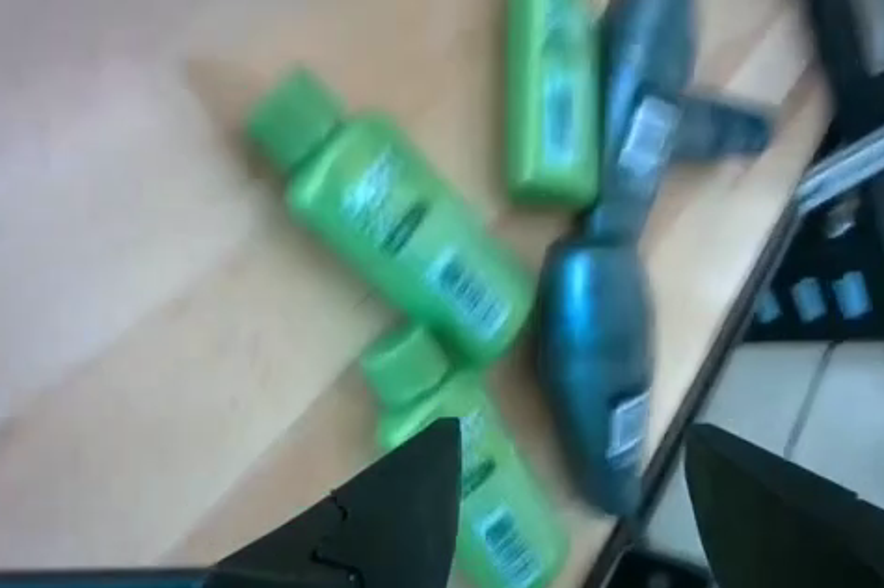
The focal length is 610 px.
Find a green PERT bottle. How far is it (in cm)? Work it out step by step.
Location: (369, 196)
Opposite edges: (268, 93), (512, 337)
Size in the image = sqrt((512 - 268)**2 + (337 - 93)**2) = 345 px
Physical size ~ 9.7 cm
Distance = focal length * physical size / size in the image = 610 * 9.7 / 345 = 17.2 cm
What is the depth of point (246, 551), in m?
0.062
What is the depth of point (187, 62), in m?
0.156
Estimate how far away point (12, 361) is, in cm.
12.9
